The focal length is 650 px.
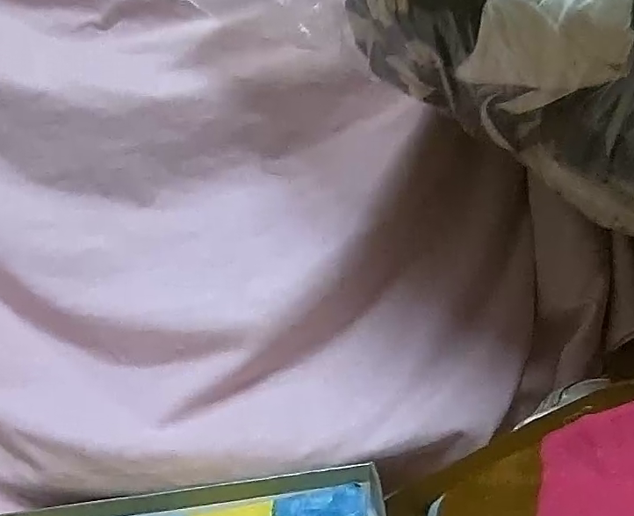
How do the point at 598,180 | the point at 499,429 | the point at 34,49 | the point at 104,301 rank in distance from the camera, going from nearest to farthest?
the point at 598,180 → the point at 499,429 → the point at 104,301 → the point at 34,49

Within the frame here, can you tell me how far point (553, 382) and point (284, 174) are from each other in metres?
0.272

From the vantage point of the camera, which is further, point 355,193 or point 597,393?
point 355,193

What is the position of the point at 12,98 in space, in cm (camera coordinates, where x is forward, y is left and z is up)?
(53.4, 26.7, 15.6)

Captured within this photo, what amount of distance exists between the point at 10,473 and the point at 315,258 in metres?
0.300

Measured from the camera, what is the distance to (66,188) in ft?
1.766

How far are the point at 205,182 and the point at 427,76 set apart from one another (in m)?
0.230

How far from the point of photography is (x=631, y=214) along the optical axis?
367 mm

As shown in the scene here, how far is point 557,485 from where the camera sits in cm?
28.9

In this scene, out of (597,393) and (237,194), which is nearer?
(597,393)

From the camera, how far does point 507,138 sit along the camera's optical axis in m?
0.399

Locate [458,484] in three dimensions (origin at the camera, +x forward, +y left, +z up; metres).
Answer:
(0.343, -0.081, -0.124)

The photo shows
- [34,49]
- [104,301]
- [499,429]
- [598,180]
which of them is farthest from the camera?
[34,49]

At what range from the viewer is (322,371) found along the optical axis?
49.1 centimetres

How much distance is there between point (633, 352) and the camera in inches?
17.77

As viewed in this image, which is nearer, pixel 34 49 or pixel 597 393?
pixel 597 393

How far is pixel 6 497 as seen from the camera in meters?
0.470

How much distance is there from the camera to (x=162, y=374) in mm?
488

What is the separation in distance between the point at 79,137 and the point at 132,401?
0.233 m

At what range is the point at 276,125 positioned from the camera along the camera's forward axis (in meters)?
0.547

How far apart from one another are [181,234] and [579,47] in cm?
34.6

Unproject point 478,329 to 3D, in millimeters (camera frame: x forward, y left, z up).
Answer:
(496, -126, -52)

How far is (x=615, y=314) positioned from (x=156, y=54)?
1.456 ft
